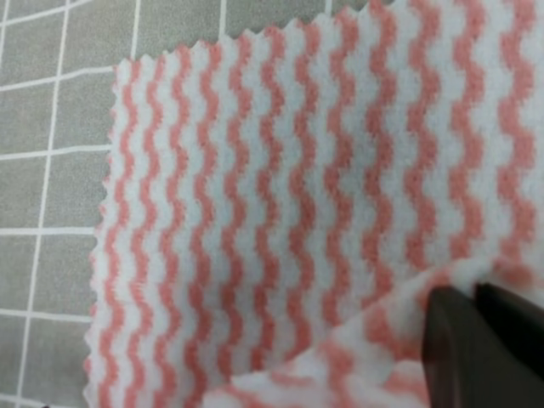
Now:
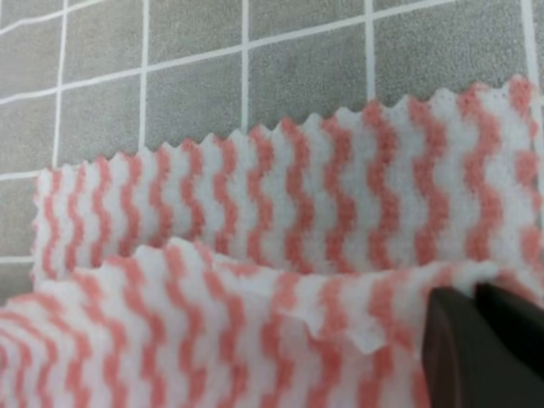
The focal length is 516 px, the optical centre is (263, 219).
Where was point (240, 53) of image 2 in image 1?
out of view
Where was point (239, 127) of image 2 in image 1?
[323, 12]
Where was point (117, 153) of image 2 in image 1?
[198, 41]
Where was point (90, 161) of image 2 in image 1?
[170, 51]
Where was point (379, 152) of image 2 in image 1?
[469, 26]
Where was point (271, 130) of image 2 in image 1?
[358, 11]
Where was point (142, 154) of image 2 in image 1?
[223, 41]
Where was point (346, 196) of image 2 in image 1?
[433, 70]
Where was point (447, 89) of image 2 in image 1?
out of view
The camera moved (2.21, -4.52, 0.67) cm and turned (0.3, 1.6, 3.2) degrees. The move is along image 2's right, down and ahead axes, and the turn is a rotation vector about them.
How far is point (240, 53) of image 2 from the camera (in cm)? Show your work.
In image 1: out of view, so can't triangulate
Depth ~ 20.1 cm
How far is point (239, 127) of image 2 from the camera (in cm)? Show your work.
In image 1: (323, 12)
Lens distortion: small
Without the rotation = (323, 12) rotated by (-0.3, -1.6, -3.2) degrees = (297, 13)
Parallax in y = 13 - 127 = -114 px
Pixels from centre = 13 - 219 = -206 px
Depth = (focal length * move down - pixels from centre * move ahead) / parallax = (516 * (-4.52) - (-206) * 0.67) / (-114) = (-2332.32 - (-138.02)) / (-114) = -2194.3 / (-114) = 19.2 cm
